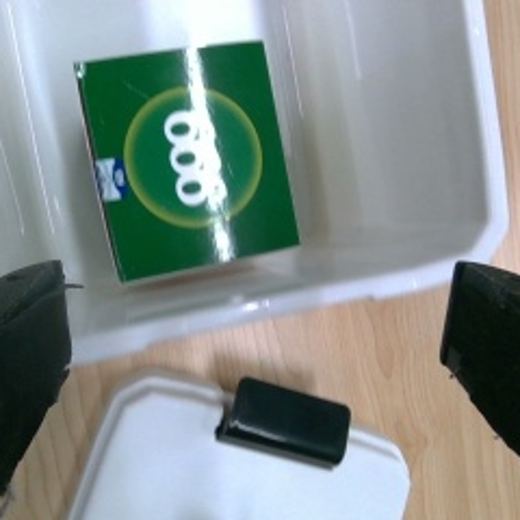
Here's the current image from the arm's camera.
(1) is the green box at [183, 126] less than 4 cm across
Options: Yes | No
Solution: No
(2) Assuming the green box at [183, 126] stays put, should the white lid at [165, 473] be carried down or up in the picture to reach it?
Options: down | up
Solution: up
(3) Left or right: in which direction does the white lid need to move to be horizontally centred, with the camera kept still?
Options: right | left
Solution: right
